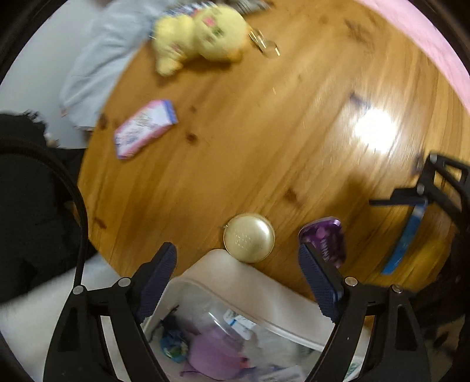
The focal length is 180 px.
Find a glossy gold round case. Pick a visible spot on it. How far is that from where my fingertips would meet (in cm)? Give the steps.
Where the fingertips would meet: pixel (239, 244), depth ≈ 13.1 cm
Glossy gold round case: pixel (248, 237), depth ≈ 20.6 cm
Forward = object depth - fingertip depth = 20.6 - 13.1 = 7.5 cm
Right of the fingertips ≈ 1.1 cm
Down from the fingertips ≈ 1.2 cm
Total distance = √(forward² + right² + down²) = √(7.5² + 1.1² + 1.2²) = 7.7 cm
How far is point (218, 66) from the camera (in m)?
0.191
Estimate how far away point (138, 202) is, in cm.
21.1
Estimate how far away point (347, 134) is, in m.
0.199
